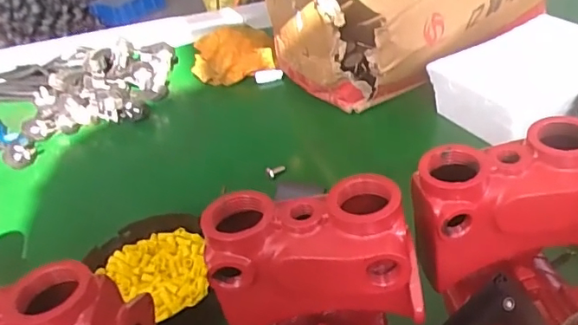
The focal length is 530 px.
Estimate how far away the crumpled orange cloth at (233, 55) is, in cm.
90.0
